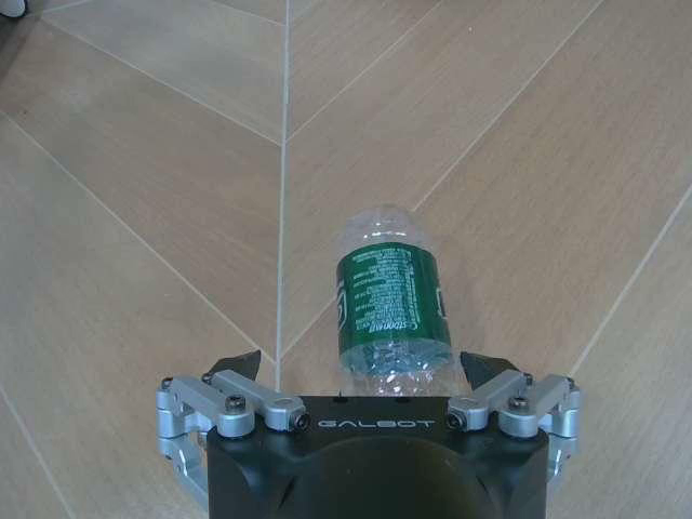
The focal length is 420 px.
<question>Distance of the spot at pixel (x=514, y=236) from camera < 200 mm?</question>
<answer>No</answer>
<question>The spot at pixel (x=58, y=355) is how far from the camera? Answer in a sentence.</question>
<answer>Relative to the camera, the spot at pixel (x=58, y=355) sits at a depth of 310 mm.</answer>
<question>Is it the spot at pixel (x=452, y=144) or the spot at pixel (x=116, y=488) that's farther from the camera? Answer in a sentence.</question>
<answer>In this photo, of the spot at pixel (x=452, y=144) and the spot at pixel (x=116, y=488), the more distant one is the spot at pixel (x=452, y=144).</answer>
<question>If you measured from the camera, how much farther would the spot at pixel (x=207, y=218) be than the spot at pixel (x=662, y=210)? Answer in a sentence.</question>
<answer>Taking the spot at pixel (x=662, y=210) as the reference, the spot at pixel (x=207, y=218) is farther away by 79 mm.</answer>
